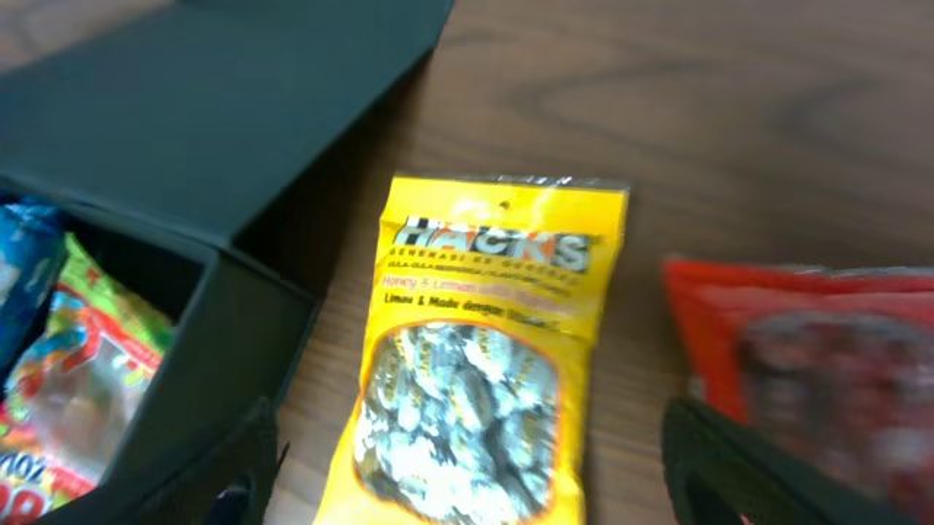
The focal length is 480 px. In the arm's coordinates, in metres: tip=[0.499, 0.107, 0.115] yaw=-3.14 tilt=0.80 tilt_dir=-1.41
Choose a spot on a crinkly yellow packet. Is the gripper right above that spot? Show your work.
Crinkly yellow packet: pixel (461, 444)
Going straight down, the gripper lands at: (502, 436)
Error right in the picture ≈ -0.016 m
Error up in the picture ≈ -0.002 m
Picture right, in the arm's axes = (cos(yaw), sin(yaw)) = (cos(-3.14), sin(-3.14)) = (-1.000, -0.002)
Picture up, in the arm's axes = (-sin(yaw), cos(yaw)) = (0.002, -1.000)
Move = error right * picture right + error up * picture up = -0.016 * (-1.000, -0.002) + (-0.002) * (0.002, -1.000) = (0.016, 0.002) m
Target = tip + move = (0.499, 0.107) + (0.016, 0.002) = (0.515, 0.109) m
Distance to move = sqrt(0.016^2 + 0.002^2) = 0.016 m
Lined up (within 0.02 m)? 0.016 < 0.02, so yes
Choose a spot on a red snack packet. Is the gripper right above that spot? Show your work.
Red snack packet: pixel (809, 337)
Going straight down, the gripper lands at: (502, 436)
Error right in the picture ≈ 0.114 m
Error up in the picture ≈ 0.035 m
Picture right, in the arm's axes = (cos(yaw), sin(yaw)) = (cos(-3.14), sin(-3.14)) = (-1.000, -0.002)
Picture up, in the arm's axes = (-sin(yaw), cos(yaw)) = (0.002, -1.000)
Move = error right * picture right + error up * picture up = 0.114 * (-1.000, -0.002) + 0.035 * (0.002, -1.000) = (-0.114, -0.035) m
Target = tip + move = (0.499, 0.107) + (-0.114, -0.035) = (0.385, 0.072) m
Distance to move = sqrt((-0.114)^2 + (-0.035)^2) = 0.119 m
Lined up (within 0.02 m)? 0.119 >= 0.02, so no
